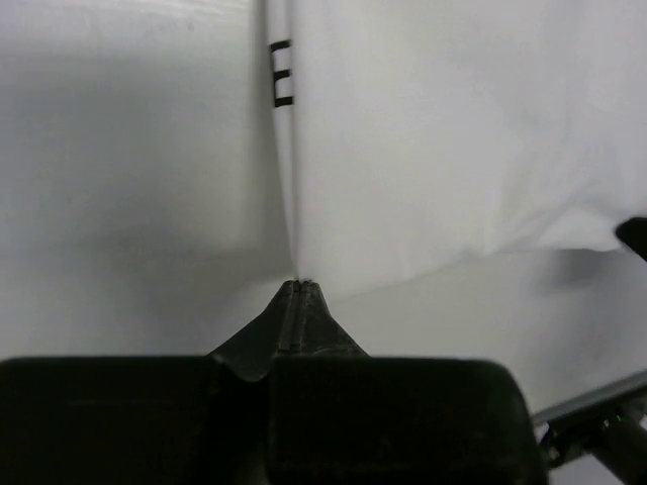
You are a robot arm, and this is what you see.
> Is the gap between the camera and the white cloth at x=435, y=131 smaller than 90 millimeters?
Options: Yes | No
No
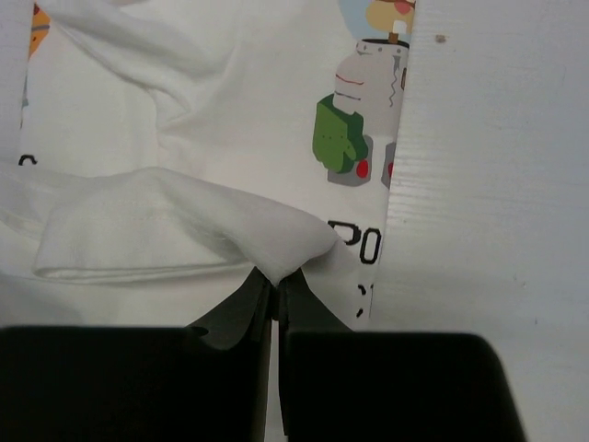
> Is the gap between the camera and the printed t-shirt at x=212, y=120 smaller than 100 millimeters?
Options: Yes | No
No
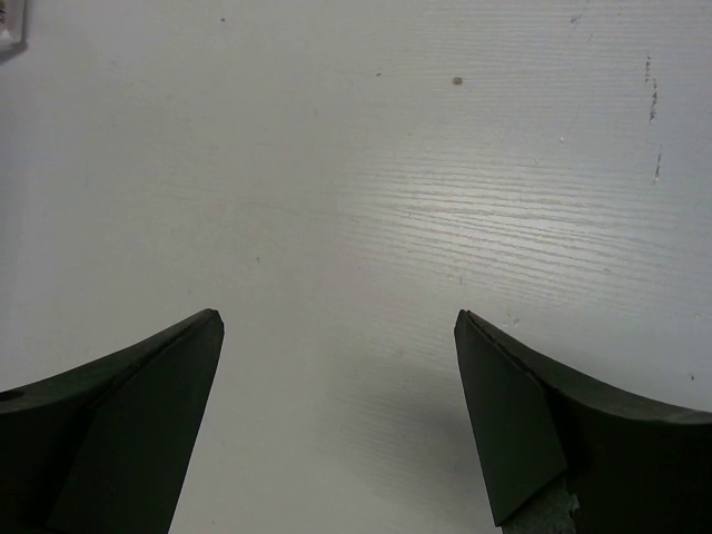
> Is the gap between the camera and the table at x=389, y=167 smaller than 100 millimeters?
Options: No | Yes
No
